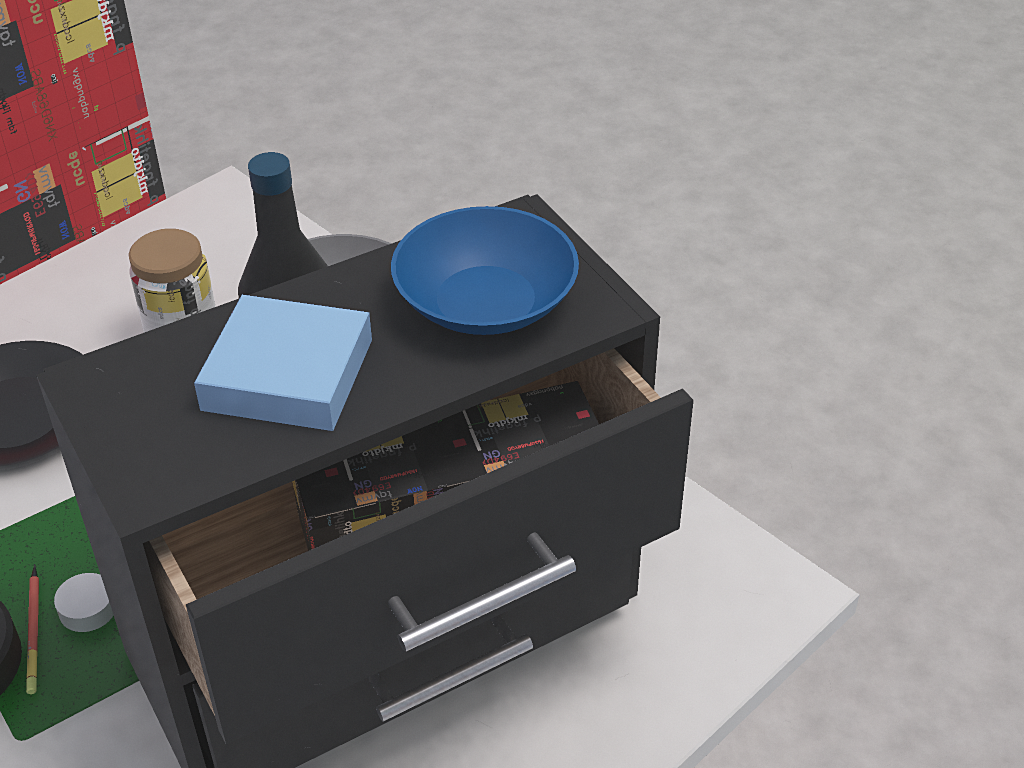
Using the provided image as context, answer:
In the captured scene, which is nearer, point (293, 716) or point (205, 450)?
point (205, 450)

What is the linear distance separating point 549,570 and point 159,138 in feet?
7.75

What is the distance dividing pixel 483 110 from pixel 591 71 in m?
0.28

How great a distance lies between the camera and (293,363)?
884 mm

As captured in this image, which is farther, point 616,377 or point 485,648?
point 485,648

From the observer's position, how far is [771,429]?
7.934 feet

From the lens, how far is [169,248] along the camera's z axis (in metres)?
1.29

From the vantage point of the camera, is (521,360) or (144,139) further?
(144,139)

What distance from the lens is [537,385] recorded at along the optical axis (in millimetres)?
1082

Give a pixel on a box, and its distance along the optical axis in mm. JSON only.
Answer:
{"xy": [284, 362], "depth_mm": 885}

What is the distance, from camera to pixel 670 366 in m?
2.53

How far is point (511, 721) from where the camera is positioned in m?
1.07

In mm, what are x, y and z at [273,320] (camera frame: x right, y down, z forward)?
(-149, -40, 913)

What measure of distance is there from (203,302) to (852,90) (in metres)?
2.17

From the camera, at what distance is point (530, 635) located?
3.553 feet

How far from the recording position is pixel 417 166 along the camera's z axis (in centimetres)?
296.1

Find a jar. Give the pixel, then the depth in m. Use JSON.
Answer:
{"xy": [169, 277], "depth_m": 1.270}

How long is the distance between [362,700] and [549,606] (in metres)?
0.15

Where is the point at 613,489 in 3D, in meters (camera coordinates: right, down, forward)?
(0.064, 0.067, 0.929)
